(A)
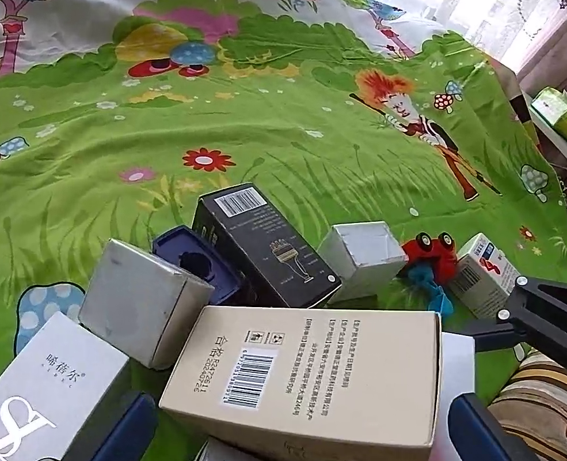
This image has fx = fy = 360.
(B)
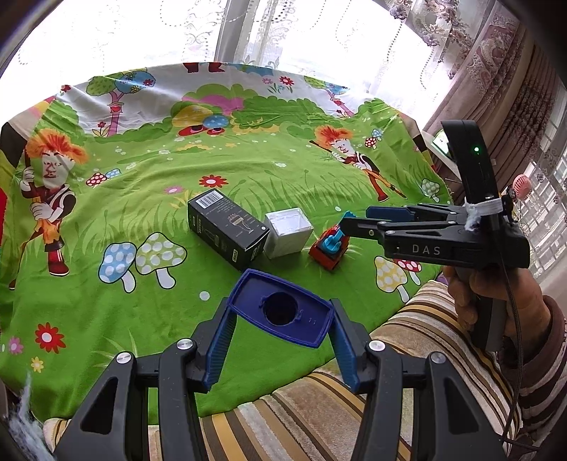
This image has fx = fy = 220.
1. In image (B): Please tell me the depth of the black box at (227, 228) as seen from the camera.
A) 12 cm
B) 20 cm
B
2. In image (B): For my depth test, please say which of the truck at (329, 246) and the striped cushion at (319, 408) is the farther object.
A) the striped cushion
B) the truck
B
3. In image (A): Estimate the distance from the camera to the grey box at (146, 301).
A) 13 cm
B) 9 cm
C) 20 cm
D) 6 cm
A
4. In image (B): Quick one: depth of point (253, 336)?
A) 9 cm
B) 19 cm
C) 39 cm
B
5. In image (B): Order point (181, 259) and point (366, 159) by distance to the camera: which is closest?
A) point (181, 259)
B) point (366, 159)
A
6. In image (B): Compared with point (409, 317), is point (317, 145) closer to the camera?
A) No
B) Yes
A
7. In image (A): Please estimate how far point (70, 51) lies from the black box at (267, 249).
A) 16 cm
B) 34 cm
B
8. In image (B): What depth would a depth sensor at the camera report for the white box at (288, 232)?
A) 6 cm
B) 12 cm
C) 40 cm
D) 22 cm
D
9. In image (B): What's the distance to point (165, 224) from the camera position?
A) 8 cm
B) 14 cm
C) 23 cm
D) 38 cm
C
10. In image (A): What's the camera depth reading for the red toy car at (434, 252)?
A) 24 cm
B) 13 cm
A
